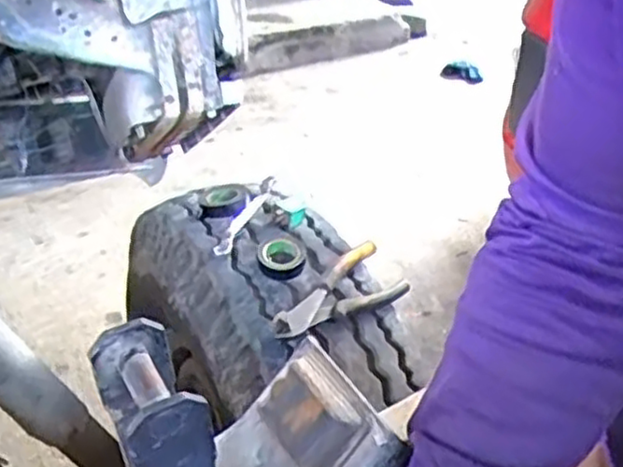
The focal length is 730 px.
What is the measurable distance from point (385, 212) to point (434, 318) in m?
0.65

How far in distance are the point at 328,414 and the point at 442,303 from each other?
1437 mm

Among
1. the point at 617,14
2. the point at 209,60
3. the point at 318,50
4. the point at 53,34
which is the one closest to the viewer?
the point at 617,14

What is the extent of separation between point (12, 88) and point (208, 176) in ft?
3.17

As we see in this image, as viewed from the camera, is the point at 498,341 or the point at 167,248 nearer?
the point at 498,341

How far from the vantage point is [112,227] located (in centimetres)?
184.3

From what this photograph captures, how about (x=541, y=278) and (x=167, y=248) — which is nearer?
(x=541, y=278)

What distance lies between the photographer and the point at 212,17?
1.11 metres

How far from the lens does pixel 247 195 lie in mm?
844

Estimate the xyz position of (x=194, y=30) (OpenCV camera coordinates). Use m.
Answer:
(-0.171, -0.298, 1.075)

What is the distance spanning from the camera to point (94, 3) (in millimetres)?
1015

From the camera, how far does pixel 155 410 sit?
0.30m

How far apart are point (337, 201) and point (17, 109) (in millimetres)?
1105

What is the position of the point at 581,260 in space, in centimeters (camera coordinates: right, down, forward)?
(12.8, 1.3, 34.2)

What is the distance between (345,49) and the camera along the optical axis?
2.89 meters

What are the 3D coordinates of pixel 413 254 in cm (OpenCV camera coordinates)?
(30.8, 6.4, 219.3)

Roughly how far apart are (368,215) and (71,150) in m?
1.10

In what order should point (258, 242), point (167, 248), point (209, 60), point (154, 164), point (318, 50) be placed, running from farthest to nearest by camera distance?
point (318, 50)
point (154, 164)
point (209, 60)
point (167, 248)
point (258, 242)

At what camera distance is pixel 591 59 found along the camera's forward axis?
0.28 metres

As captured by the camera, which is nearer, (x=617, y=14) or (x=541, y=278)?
(x=617, y=14)

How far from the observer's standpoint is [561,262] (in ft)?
1.14

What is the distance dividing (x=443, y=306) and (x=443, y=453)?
143.8cm

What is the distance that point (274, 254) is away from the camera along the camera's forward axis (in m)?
0.76
